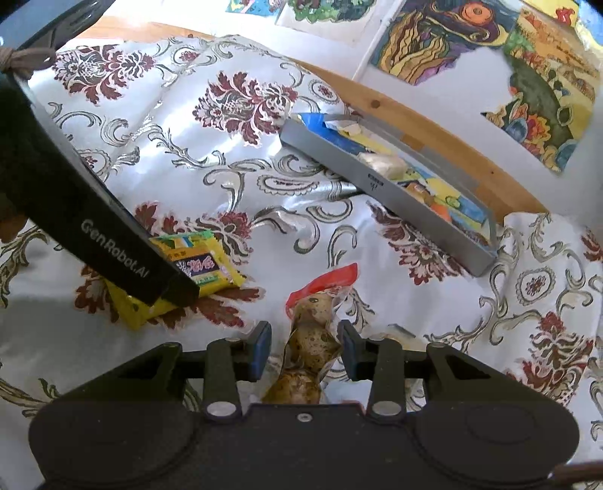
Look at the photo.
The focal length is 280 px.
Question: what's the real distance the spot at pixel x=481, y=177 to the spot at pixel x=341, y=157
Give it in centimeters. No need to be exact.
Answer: 33 cm

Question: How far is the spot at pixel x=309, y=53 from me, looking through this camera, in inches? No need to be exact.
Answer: 24 in

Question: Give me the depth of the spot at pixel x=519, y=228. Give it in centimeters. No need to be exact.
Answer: 36 cm

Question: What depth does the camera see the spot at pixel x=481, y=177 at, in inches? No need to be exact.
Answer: 19 in

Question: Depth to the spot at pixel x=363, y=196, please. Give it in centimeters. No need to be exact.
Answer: 36 cm

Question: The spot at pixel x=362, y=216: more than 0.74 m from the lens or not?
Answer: no

